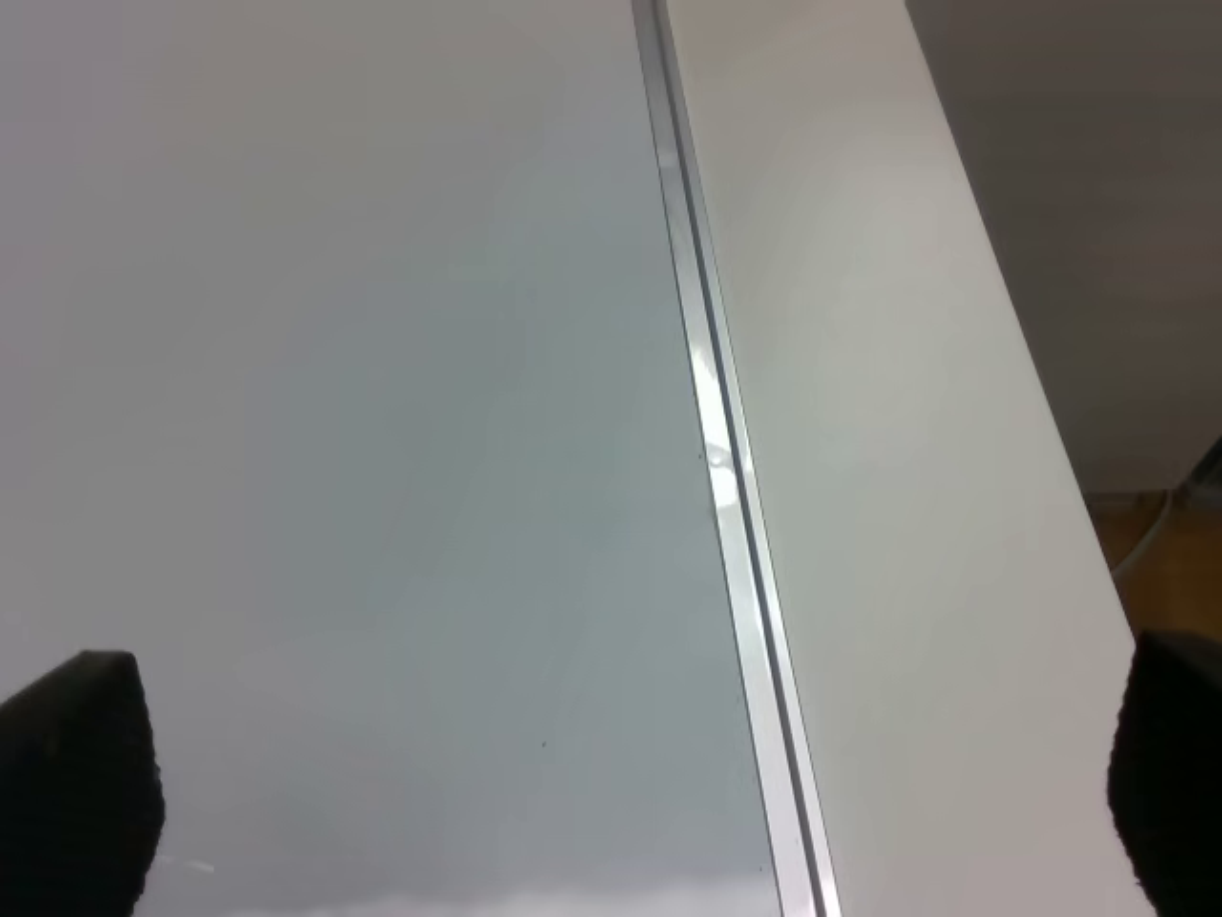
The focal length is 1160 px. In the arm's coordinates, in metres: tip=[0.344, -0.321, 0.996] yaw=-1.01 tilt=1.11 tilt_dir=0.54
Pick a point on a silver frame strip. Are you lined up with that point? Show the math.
Silver frame strip: at (726, 480)
Where the gripper would land if lowered straight down: below the image
Gap right in the image ≈ 0.066 m
Gap up in the image ≈ 0.250 m
Image right, in the arm's axes = (cos(yaw), sin(yaw)) = (cos(-1.01), sin(-1.01)) = (0.532, -0.847)
Image up, in the arm's axes = (-sin(yaw), cos(yaw)) = (0.847, 0.532)
Move = gap right * image right + gap up * image up = 0.066 * (0.532, -0.847) + 0.250 * (0.847, 0.532) = (0.247, 0.077) m
Goal = tip + move = (0.344, -0.321) + (0.247, 0.077) = (0.591, -0.244) m
Length of the move = sqrt(0.247^2 + 0.077^2) = 0.259 m
Lined up (within 0.02 m)? 0.259 >= 0.02, so no
